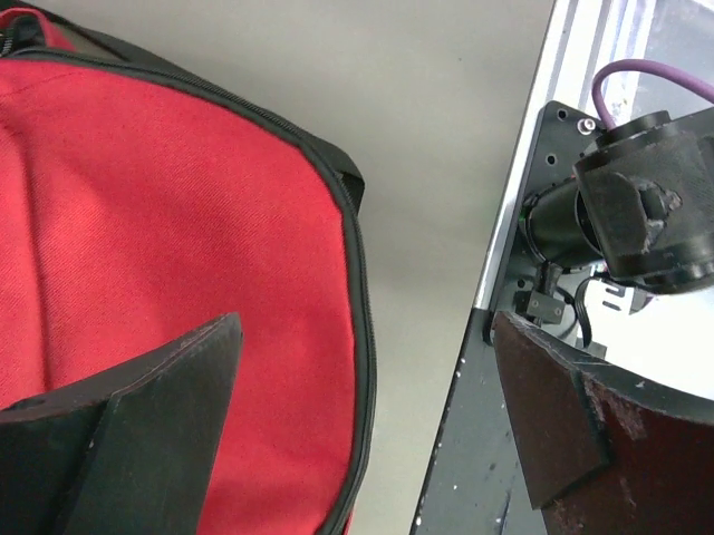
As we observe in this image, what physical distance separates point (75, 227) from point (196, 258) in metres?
0.062

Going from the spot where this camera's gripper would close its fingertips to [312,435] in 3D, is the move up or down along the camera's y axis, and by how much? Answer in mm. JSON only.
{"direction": "down", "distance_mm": 67}

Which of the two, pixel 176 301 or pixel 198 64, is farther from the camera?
pixel 198 64

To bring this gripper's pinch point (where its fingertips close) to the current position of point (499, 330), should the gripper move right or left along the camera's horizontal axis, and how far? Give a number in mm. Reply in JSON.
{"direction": "right", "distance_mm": 44}

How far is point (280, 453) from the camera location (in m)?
0.229

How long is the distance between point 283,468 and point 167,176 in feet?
0.530

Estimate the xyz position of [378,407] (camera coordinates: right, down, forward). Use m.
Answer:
(0.011, 0.095, 0.296)

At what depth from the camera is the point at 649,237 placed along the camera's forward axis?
204 millimetres

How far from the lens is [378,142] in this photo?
31.5 cm

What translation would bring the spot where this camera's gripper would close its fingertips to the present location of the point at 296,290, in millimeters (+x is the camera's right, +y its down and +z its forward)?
(-34, -8, 65)

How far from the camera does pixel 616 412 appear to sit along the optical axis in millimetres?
75

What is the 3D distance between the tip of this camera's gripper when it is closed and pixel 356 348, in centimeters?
6.1

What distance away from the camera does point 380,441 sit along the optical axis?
294 millimetres

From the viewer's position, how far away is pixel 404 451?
0.297 meters

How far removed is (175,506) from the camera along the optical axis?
100mm

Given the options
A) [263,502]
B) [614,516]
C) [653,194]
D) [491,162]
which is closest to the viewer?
[614,516]

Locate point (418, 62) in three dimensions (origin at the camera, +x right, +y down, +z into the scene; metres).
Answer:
(0.043, -0.156, 0.329)

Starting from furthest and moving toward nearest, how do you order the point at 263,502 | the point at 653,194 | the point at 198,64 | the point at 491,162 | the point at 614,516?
the point at 491,162 > the point at 198,64 > the point at 263,502 > the point at 653,194 > the point at 614,516

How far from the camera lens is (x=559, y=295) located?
0.325m

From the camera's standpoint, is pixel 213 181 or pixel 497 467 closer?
pixel 213 181

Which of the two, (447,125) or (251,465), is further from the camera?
(447,125)

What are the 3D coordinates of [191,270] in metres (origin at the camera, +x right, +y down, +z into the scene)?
(-0.088, 0.001, 0.224)

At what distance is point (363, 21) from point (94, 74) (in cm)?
19.5

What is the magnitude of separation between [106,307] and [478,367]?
23.9 cm

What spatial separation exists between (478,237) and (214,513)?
0.801 feet

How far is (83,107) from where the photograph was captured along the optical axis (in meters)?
0.209

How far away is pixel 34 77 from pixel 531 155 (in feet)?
1.040
